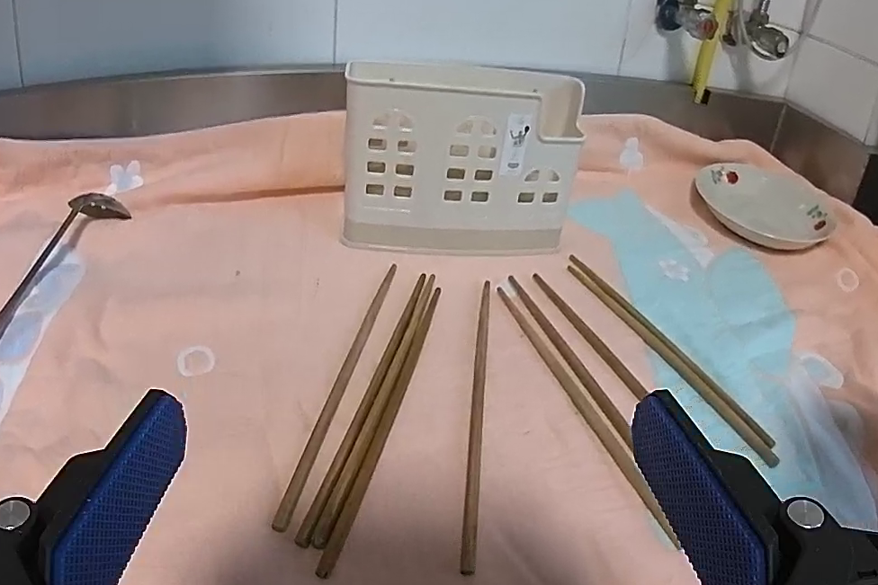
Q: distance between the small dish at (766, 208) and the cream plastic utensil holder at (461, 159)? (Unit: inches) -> 16.7
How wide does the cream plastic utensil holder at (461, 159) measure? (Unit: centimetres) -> 18.7
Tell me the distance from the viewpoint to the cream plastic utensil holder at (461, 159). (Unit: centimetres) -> 42.2
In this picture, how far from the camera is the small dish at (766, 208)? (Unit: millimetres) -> 575
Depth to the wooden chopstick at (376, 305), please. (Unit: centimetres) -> 39.5
